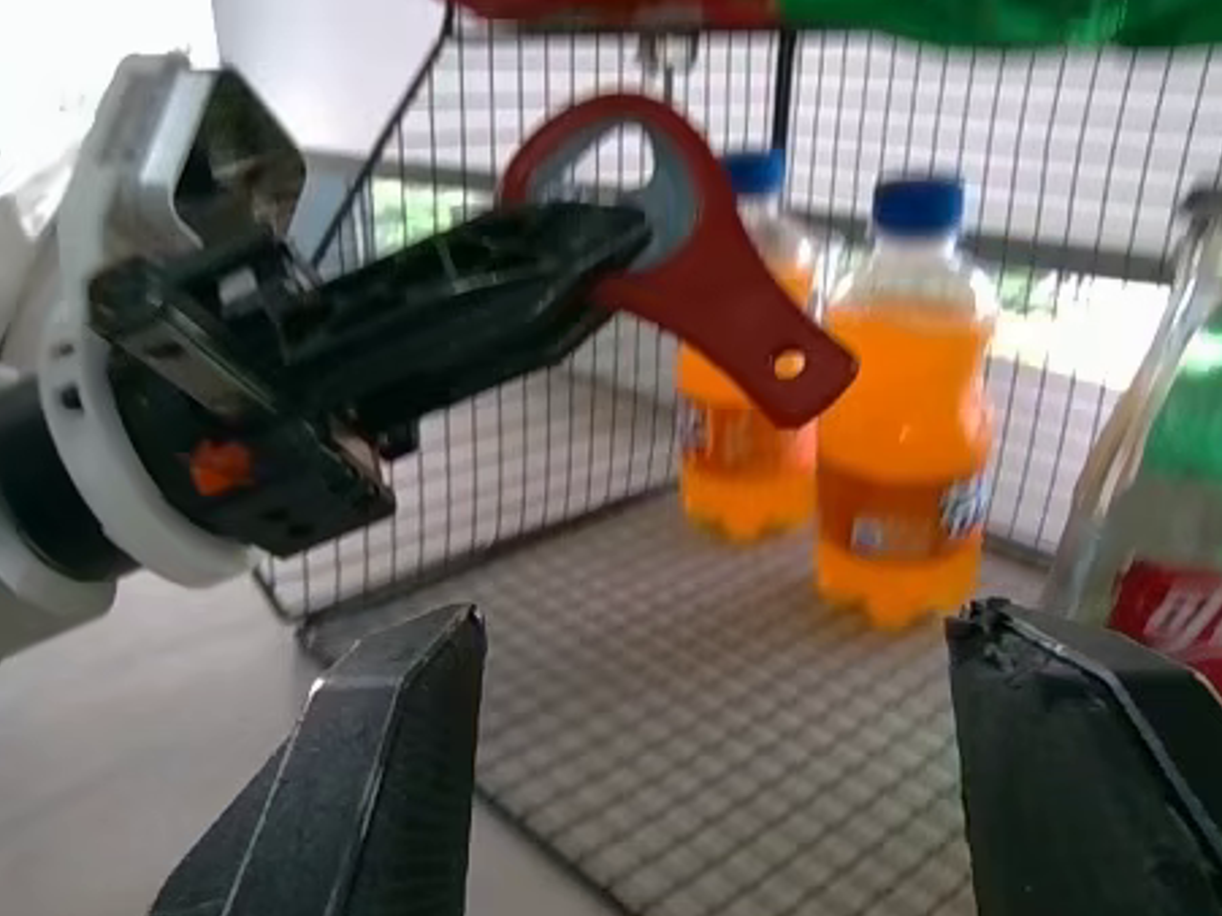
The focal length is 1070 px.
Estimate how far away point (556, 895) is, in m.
0.29
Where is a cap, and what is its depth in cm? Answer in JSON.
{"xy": [914, 207], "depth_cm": 34.5}
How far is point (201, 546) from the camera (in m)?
0.23
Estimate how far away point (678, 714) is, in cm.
36.1
